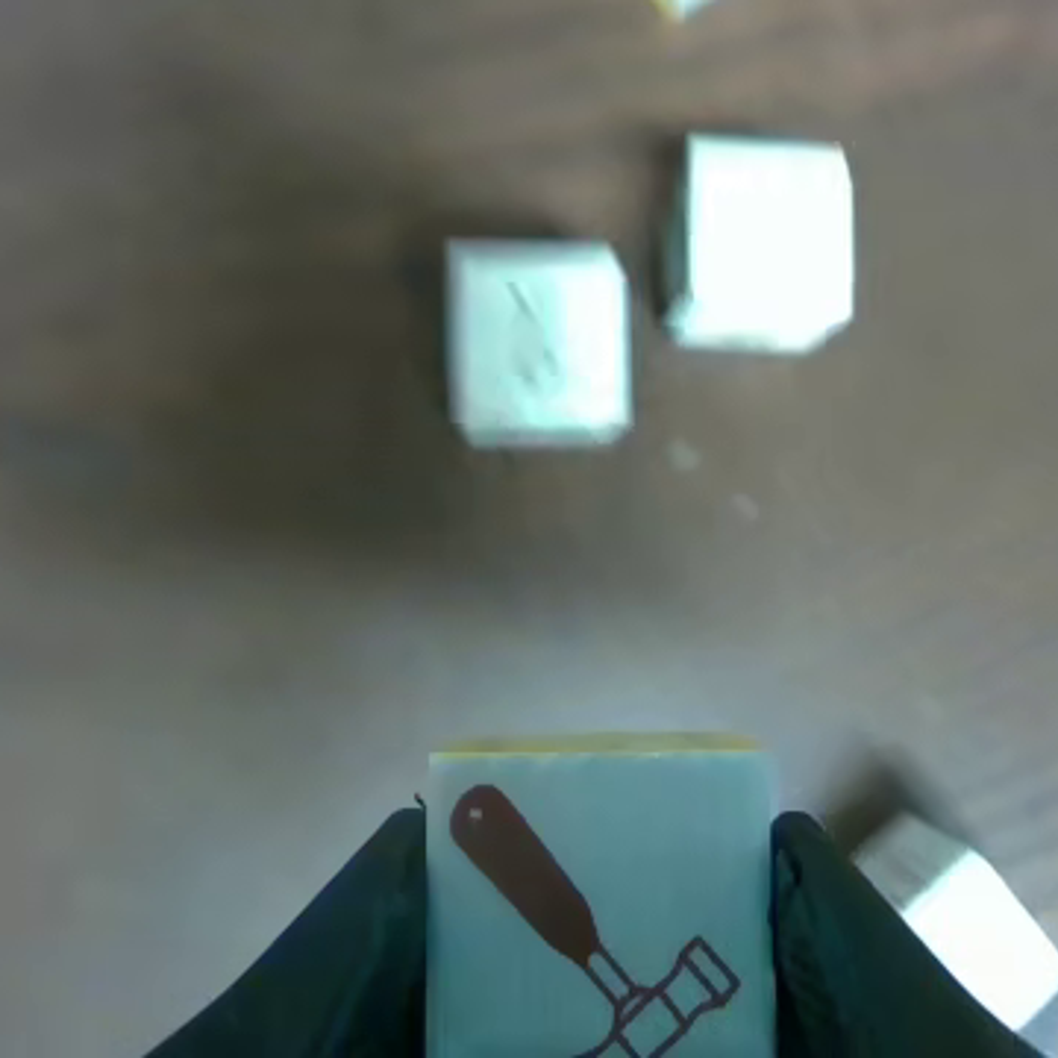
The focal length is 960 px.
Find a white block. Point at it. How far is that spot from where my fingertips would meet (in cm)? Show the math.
Where the fingertips would meet: pixel (586, 869), depth: about 9.5 cm
White block: pixel (536, 292), depth: about 17.2 cm
Forward = object depth - fingertip depth = 17.2 - 9.5 = 7.7 cm
Right of the fingertips: about -1.0 cm
Down from the fingertips: about -7.7 cm
Straight-line distance = sqrt(forward^2 + right^2 + down^2) = sqrt(7.7^2 + (-1.0)^2 + (-7.7)^2) = 10.9 cm
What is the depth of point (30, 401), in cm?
18.9
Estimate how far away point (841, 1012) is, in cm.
6.4
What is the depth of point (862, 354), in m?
0.212
